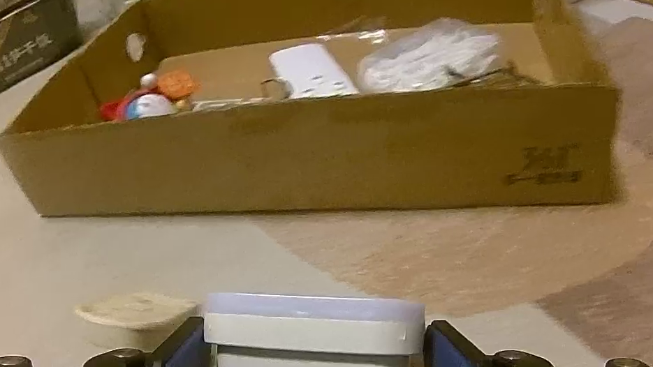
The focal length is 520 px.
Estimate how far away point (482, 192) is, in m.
0.23
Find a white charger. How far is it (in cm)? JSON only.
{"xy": [313, 71], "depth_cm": 32.8}
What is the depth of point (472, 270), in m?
0.21
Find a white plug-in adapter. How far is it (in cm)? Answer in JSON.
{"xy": [313, 347], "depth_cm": 11.9}
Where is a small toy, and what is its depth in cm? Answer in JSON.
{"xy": [149, 102], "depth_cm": 29.0}
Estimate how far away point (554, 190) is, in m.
0.22
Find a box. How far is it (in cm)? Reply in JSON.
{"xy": [320, 162], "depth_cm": 23.3}
